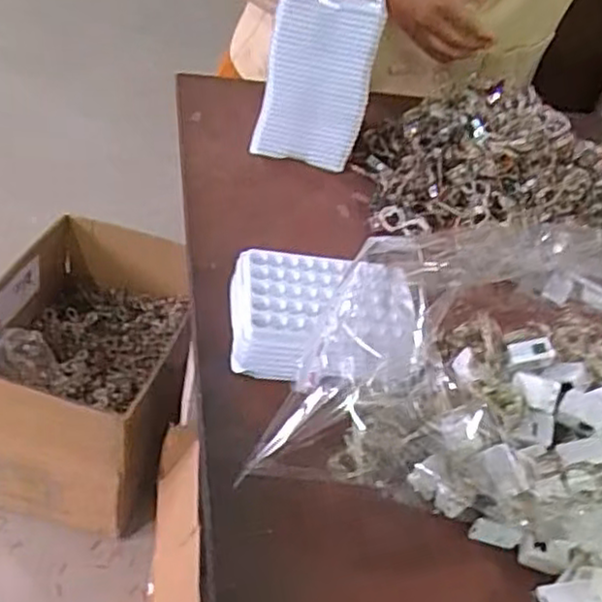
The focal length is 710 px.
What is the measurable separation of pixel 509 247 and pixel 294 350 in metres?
0.258

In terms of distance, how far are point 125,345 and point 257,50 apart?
1.804ft

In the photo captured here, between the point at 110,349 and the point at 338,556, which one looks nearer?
the point at 338,556

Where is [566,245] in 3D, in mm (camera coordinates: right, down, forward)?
(235, -49, 637)

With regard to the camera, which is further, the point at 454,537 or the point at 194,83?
the point at 194,83

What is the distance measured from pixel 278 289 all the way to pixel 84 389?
70.2 centimetres

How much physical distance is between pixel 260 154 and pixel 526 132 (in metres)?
0.252

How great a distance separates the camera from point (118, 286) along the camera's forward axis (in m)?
1.275

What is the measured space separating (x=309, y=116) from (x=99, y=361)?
25.74 inches

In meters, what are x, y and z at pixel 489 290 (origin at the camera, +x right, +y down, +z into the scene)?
(0.163, -0.009, 0.623)

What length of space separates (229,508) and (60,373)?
0.749 m

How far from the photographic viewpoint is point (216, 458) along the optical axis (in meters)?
0.442

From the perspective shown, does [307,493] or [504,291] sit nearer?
[307,493]

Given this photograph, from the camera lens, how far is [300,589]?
39.0 cm

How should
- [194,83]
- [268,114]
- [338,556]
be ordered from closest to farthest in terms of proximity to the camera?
[338,556] < [268,114] < [194,83]

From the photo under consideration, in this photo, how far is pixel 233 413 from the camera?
1.540 feet

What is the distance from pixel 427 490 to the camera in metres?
0.440

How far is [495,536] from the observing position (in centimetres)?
43.1

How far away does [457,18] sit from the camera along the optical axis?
0.788 m

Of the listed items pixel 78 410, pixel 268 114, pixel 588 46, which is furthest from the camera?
pixel 588 46

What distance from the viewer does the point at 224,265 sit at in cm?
57.0

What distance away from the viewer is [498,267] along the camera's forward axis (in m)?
0.634

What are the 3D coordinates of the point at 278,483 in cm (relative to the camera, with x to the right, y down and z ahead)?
(-1.3, 10.9, 42.7)
